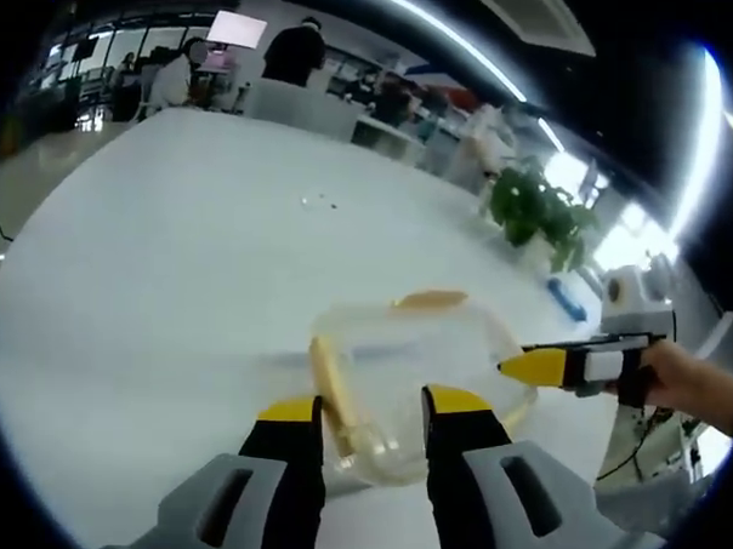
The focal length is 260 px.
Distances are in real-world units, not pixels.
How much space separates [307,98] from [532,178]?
2.564ft

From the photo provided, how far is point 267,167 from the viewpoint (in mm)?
448

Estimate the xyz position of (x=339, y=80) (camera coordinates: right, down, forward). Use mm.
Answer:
(-415, -2820, 2970)

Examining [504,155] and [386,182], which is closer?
[386,182]

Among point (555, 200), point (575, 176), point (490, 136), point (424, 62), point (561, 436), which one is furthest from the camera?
point (575, 176)

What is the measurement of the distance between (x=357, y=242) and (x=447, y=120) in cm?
426.3

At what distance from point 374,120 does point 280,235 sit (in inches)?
109.70

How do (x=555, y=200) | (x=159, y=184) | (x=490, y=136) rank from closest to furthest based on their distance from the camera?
(x=159, y=184), (x=555, y=200), (x=490, y=136)

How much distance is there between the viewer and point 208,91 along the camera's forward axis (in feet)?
5.966

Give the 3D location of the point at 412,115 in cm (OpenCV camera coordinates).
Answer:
(68.7, -245.3, 340.4)

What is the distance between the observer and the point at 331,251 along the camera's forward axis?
1.059 ft

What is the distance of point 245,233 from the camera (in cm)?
27.9

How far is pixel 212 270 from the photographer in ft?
0.715

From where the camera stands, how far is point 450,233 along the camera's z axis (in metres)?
0.579

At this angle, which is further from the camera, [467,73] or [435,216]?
[467,73]

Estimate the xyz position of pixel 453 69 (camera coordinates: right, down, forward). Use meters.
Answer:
(1.418, -3.430, 3.120)

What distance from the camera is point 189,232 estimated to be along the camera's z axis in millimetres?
239

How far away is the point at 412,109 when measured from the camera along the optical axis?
335.7cm

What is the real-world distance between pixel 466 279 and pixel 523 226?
342mm

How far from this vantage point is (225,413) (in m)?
0.133

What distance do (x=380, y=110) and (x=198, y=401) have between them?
4.029 meters

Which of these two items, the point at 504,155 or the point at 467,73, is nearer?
the point at 504,155

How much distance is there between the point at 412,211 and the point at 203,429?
0.554 m
